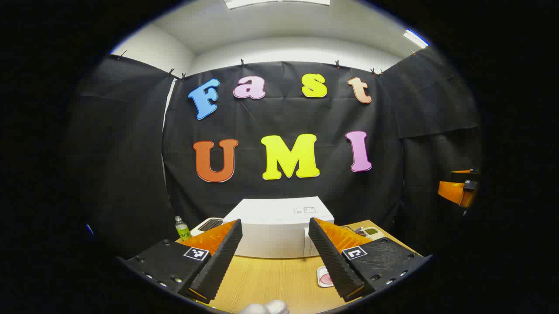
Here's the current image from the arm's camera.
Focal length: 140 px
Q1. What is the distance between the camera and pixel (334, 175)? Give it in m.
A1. About 0.793 m.

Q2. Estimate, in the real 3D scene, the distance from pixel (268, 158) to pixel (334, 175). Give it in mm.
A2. About 416 mm.

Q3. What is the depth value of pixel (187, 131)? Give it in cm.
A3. About 77.4 cm.

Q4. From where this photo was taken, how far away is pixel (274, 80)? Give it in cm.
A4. About 83.2 cm.

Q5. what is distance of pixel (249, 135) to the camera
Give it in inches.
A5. About 32.1 in.

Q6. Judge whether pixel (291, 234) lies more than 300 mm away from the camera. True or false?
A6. True.

